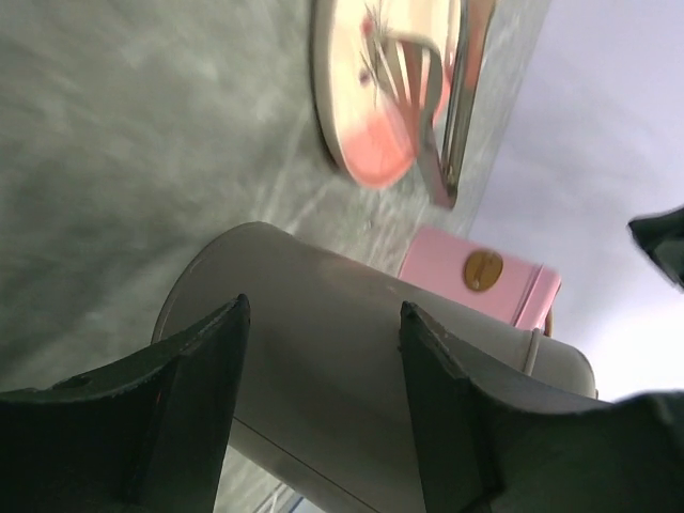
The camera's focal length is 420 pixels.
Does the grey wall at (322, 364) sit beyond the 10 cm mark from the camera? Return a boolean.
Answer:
true
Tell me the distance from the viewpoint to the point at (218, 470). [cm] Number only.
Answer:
11.5
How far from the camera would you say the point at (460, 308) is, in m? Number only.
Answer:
0.181
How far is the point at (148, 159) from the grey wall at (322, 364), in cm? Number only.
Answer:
9.5
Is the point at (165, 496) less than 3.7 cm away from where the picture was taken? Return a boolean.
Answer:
false
